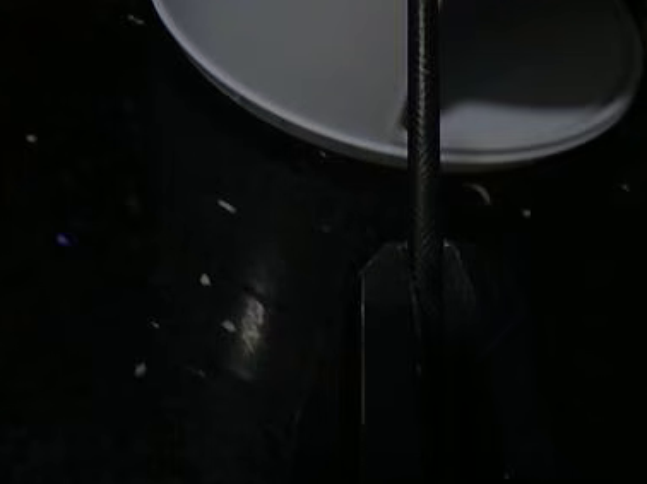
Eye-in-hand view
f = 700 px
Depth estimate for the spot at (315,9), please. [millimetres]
around 217 millimetres
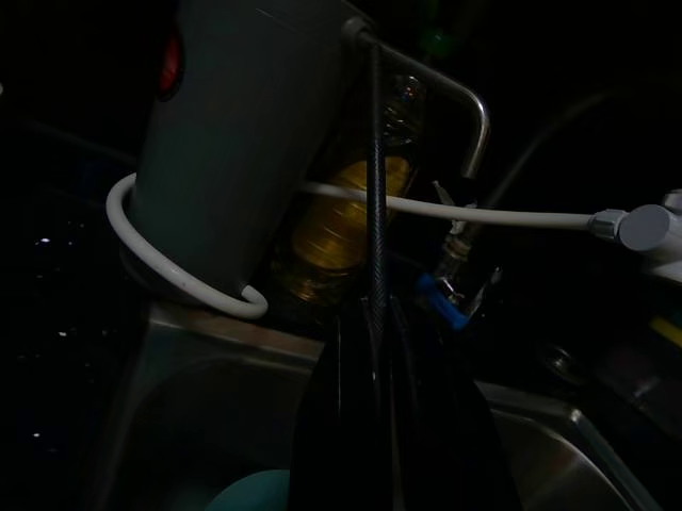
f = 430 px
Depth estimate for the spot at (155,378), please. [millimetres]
around 310 millimetres
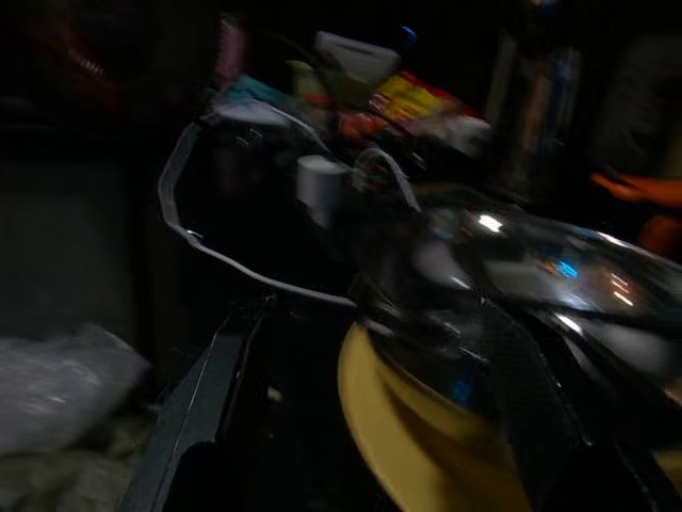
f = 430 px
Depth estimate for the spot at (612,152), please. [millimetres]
around 401 millimetres
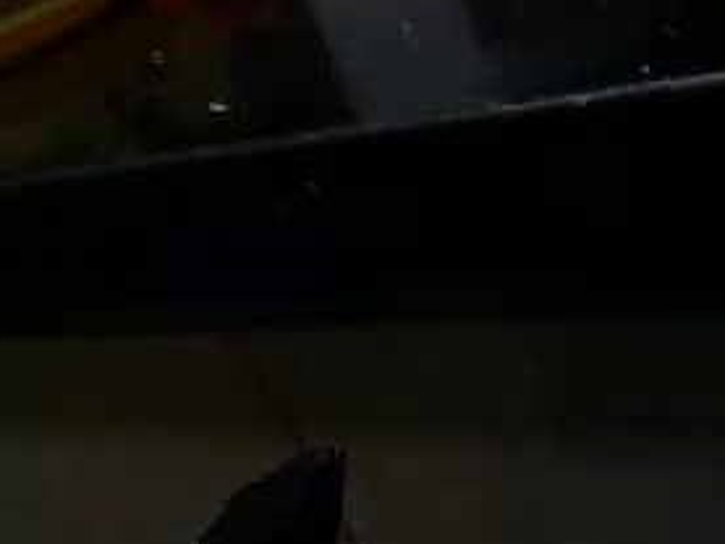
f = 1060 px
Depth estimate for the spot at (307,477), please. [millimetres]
around 98 millimetres
